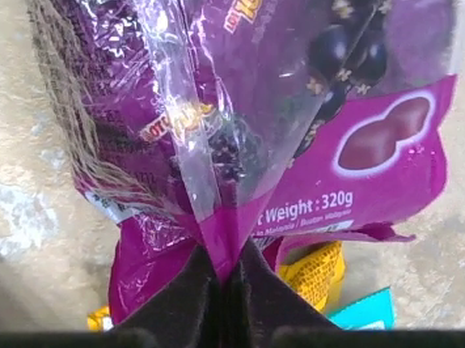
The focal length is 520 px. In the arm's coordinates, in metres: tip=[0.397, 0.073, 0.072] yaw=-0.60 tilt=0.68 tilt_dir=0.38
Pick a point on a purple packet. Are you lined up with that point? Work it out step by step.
Purple packet: pixel (262, 59)
Where the gripper would land if lowered straight down: (164, 177)
Gap right in the picture: about -0.003 m
Gap up in the picture: about 0.054 m
Picture right, in the arm's axes = (cos(yaw), sin(yaw)) = (cos(-0.60), sin(-0.60)) = (0.825, -0.565)
Picture up, in the arm's axes = (-sin(yaw), cos(yaw)) = (0.565, 0.825)
Move = gap right * picture right + gap up * picture up = -0.003 * (0.825, -0.565) + 0.054 * (0.565, 0.825) = (0.028, 0.046) m
Goal = tip + move = (0.397, 0.073) + (0.028, 0.046) = (0.425, 0.119) m
Distance to move = sqrt(0.028^2 + 0.046^2) = 0.054 m
Lined up (within 0.02 m)? 0.054 >= 0.02, so no
